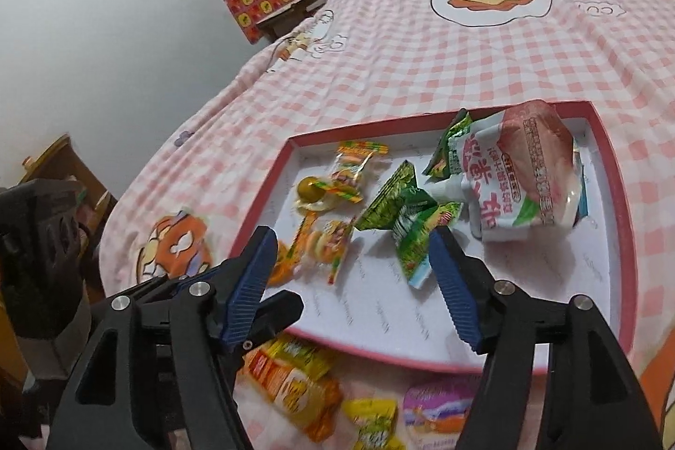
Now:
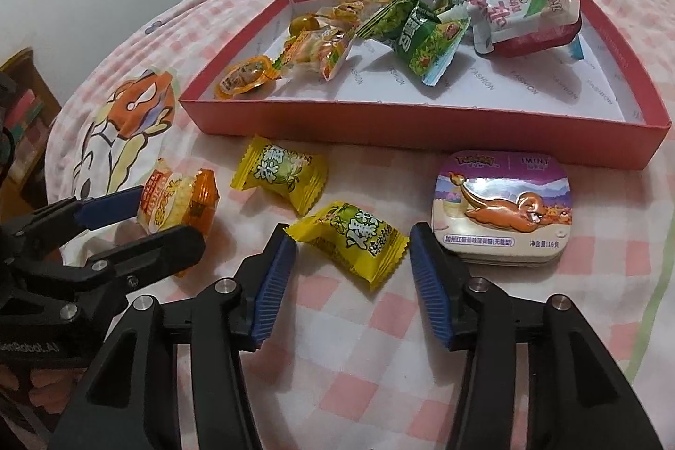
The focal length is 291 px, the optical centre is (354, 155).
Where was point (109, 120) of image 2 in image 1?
[157, 262]
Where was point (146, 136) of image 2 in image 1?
hidden
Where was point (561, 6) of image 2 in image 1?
[553, 218]
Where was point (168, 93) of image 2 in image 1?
[203, 247]
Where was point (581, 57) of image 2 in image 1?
[585, 212]
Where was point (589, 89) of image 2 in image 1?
[583, 266]
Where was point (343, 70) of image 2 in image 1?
[348, 258]
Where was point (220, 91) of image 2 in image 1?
hidden
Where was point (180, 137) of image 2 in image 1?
hidden
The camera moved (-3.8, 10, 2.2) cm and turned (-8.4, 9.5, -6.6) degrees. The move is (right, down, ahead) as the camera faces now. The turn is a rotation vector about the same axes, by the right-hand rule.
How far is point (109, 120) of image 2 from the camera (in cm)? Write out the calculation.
Match in image 1: (157, 262)
Lens distortion: too large to triangulate
Depth by eye ≈ 23.7 cm
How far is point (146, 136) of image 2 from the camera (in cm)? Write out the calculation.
Match in image 1: hidden, so can't triangulate
Depth by eye ≈ 21.7 cm
